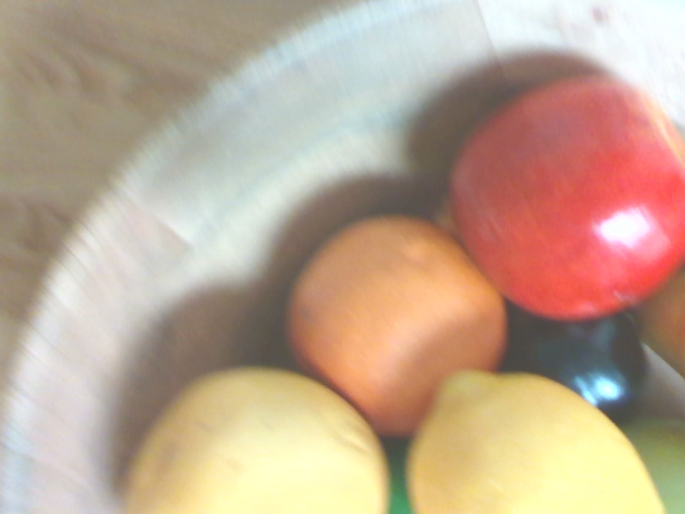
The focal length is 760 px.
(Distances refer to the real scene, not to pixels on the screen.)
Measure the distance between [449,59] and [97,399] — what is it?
15.2 cm

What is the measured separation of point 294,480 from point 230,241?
0.085 meters

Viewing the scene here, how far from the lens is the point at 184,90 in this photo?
12.67 inches

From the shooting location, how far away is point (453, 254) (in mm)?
244

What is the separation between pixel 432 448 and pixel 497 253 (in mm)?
63

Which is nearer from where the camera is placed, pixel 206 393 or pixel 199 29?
pixel 206 393

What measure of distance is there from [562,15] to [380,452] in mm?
145

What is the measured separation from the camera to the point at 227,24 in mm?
324

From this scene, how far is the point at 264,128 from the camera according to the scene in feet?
0.778

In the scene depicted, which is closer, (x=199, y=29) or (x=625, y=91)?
(x=625, y=91)

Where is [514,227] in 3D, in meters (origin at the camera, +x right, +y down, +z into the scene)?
(0.052, -0.009, 0.229)

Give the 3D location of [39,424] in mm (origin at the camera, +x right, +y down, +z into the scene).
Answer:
(-86, 48, 222)

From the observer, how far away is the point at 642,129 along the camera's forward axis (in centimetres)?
22.2

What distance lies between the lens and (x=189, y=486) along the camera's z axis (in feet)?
0.686

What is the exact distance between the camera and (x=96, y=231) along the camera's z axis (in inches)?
8.87

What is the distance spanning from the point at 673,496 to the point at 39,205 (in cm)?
25.5

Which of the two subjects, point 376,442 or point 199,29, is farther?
point 199,29

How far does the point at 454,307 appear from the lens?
23.7cm

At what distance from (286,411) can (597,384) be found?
10.3 cm

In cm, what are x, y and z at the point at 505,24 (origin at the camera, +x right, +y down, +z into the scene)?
(5.0, -7.2, 23.6)

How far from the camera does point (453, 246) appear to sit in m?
0.247
